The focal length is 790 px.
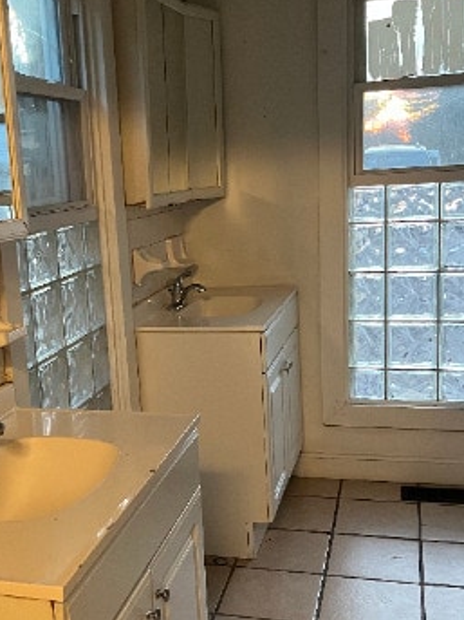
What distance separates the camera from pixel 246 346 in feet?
9.01

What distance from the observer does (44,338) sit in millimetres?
2258

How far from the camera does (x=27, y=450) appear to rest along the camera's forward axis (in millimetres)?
1713

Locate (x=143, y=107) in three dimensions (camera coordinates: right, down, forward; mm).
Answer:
(-299, -679, 2664)

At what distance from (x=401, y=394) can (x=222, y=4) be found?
1839mm

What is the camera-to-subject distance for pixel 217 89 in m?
3.37

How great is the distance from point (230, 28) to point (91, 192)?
125 cm

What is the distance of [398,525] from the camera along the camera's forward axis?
316 centimetres

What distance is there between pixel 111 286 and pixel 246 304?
2.60 ft

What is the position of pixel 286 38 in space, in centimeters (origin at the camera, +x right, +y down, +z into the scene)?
(22, -112, 334)

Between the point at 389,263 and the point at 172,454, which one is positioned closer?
the point at 172,454

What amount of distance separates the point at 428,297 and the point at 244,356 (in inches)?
42.3

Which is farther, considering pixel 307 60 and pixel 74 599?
pixel 307 60

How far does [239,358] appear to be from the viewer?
9.07 feet

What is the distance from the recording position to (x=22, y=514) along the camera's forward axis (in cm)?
164

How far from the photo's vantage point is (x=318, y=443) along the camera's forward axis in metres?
3.61

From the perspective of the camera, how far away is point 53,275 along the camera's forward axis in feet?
7.61

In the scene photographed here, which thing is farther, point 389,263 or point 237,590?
point 389,263

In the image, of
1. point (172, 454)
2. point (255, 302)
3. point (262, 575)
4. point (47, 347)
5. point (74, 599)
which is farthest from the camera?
point (255, 302)

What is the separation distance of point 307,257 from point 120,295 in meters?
1.09

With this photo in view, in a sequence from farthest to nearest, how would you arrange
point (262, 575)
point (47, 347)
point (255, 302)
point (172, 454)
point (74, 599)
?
point (255, 302) > point (262, 575) > point (47, 347) > point (172, 454) > point (74, 599)

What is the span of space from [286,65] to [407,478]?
1.85 metres

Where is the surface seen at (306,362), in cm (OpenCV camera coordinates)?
(33, 23, 356)
